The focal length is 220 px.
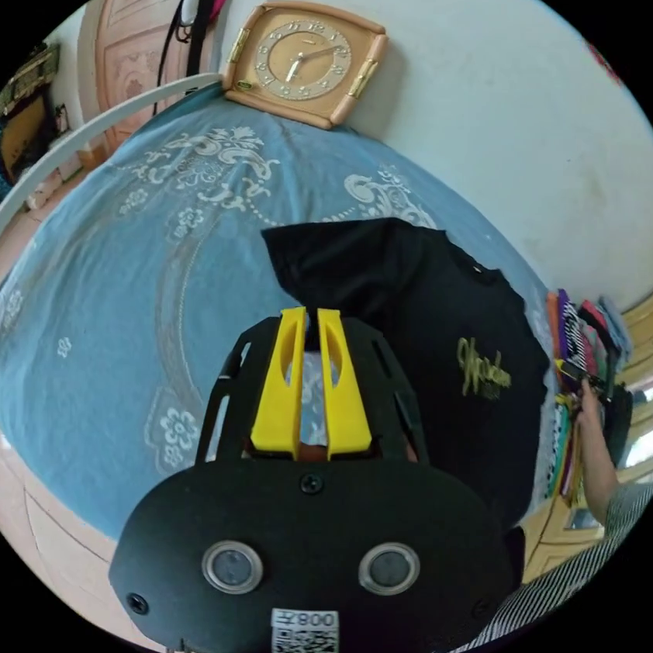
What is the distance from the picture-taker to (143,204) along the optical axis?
0.316 meters

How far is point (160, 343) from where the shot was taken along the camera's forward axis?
27.0 cm

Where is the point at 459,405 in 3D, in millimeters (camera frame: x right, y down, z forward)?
(318, 189, 448)

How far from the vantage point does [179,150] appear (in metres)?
0.387

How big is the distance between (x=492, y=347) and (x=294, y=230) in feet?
2.111

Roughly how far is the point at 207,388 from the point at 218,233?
11.17 inches

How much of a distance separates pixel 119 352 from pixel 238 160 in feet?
1.733

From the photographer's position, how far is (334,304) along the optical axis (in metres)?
0.402

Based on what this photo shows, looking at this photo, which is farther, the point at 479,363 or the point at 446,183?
the point at 446,183

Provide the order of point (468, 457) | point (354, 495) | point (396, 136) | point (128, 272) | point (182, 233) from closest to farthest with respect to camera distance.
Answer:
point (354, 495) → point (128, 272) → point (182, 233) → point (468, 457) → point (396, 136)

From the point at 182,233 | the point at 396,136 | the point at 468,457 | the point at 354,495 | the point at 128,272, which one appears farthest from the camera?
the point at 396,136

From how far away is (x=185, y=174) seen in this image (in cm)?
37.6

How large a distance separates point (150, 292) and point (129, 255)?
0.100 metres

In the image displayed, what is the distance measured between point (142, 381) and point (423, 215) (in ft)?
2.761

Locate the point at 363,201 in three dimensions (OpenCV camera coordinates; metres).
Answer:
(0.106, -0.344, 0.541)

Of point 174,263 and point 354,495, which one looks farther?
point 174,263

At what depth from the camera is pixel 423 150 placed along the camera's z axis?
732 mm

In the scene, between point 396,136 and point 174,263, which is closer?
point 174,263

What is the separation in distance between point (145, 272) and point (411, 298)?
54.2cm

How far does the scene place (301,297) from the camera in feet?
1.256

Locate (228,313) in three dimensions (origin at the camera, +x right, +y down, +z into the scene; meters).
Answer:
(-0.157, -0.020, 0.327)

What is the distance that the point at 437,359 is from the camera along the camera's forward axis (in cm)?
45.9

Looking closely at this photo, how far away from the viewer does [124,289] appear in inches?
10.39
